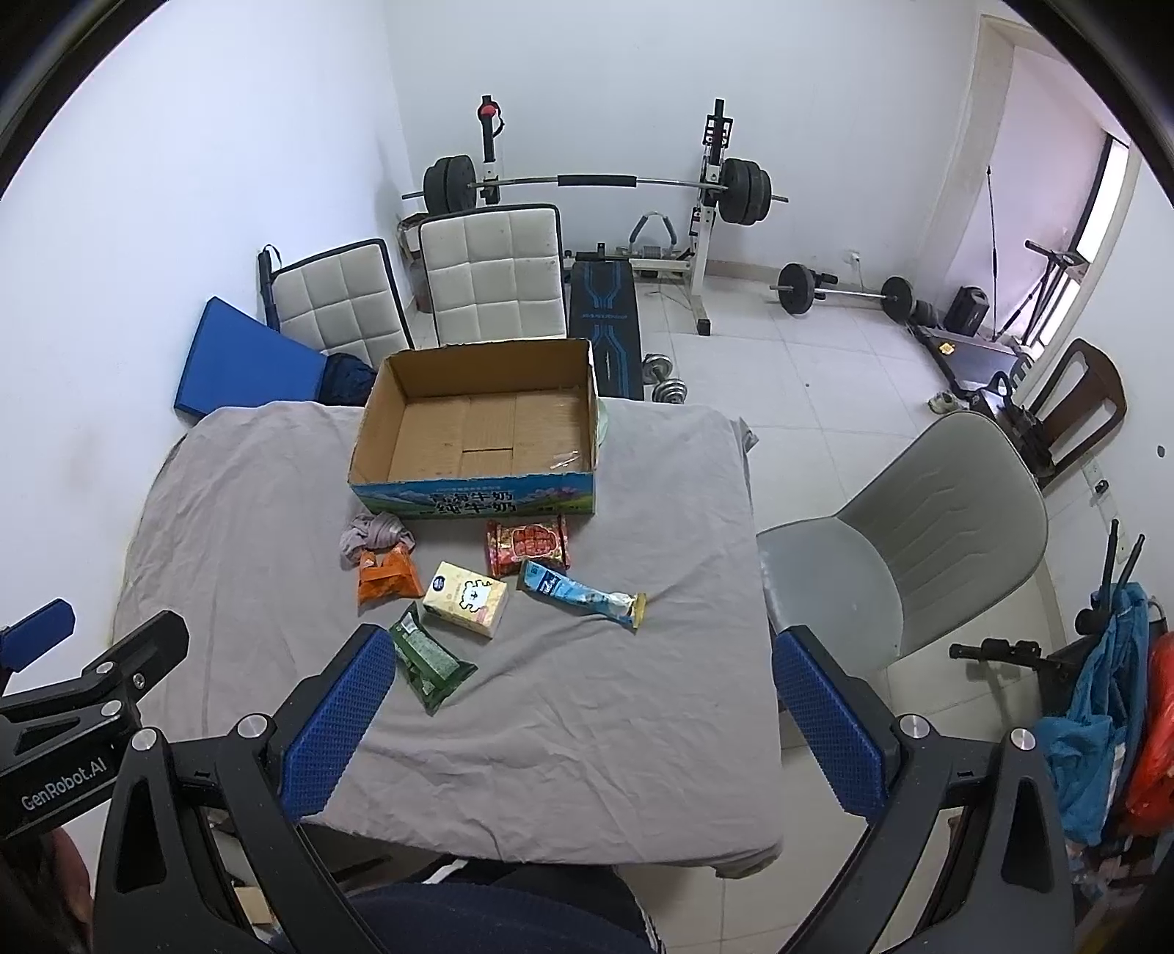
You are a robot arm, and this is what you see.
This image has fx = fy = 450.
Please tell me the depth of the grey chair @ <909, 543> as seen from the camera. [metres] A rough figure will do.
0.82 m.
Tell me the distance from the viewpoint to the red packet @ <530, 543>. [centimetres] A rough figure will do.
60 cm.
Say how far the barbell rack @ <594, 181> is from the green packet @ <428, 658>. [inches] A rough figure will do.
74 in.
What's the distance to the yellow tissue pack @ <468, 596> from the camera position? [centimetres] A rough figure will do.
54 cm.
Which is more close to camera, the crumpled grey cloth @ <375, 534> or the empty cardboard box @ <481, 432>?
The crumpled grey cloth.
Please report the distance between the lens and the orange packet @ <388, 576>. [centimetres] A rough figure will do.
56 cm.
